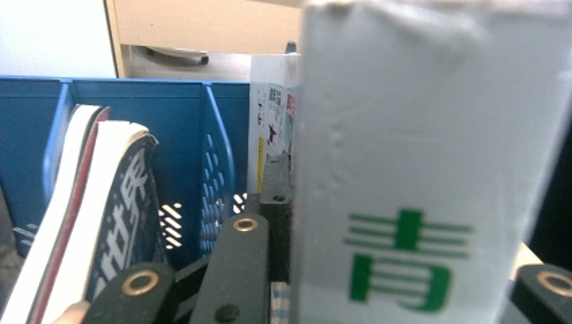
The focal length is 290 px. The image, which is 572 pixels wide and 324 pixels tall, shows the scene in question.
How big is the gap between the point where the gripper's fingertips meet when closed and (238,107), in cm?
14.0

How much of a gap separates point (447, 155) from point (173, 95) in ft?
0.648

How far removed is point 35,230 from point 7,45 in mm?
1341

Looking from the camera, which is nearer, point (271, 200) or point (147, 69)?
point (271, 200)

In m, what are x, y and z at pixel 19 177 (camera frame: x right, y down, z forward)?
(-0.190, 0.011, 0.206)

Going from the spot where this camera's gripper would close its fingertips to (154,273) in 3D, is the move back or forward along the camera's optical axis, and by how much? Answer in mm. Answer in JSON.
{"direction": "back", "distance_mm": 46}

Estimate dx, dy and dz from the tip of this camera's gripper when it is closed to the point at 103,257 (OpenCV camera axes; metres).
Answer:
(-0.091, 0.035, 0.015)

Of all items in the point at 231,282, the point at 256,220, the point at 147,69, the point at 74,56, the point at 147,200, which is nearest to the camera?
the point at 231,282

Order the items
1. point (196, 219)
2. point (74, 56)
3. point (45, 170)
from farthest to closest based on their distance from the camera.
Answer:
point (74, 56) → point (196, 219) → point (45, 170)

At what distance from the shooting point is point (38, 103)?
0.177 metres

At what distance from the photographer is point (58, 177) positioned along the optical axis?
5.40 inches

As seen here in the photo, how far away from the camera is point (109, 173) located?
0.482 ft

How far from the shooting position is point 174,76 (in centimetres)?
177.2

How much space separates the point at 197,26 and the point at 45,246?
56.31 inches

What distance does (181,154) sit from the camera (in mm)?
246

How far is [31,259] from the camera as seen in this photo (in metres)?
0.109

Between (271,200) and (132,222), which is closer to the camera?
(271,200)

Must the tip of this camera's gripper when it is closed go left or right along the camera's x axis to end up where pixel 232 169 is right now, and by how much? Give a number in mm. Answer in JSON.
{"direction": "left", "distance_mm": 40}

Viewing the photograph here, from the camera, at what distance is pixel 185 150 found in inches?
9.61

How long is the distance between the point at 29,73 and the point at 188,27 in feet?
2.253

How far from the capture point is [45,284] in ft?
0.343

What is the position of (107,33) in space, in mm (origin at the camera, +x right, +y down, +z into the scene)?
(-749, -538, 1210)

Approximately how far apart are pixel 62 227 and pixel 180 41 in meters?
1.440

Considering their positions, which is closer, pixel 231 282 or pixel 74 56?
pixel 231 282

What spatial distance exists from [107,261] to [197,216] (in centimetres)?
17.9

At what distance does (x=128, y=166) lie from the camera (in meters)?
0.169

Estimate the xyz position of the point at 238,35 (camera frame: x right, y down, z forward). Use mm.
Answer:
(-240, -620, 1434)
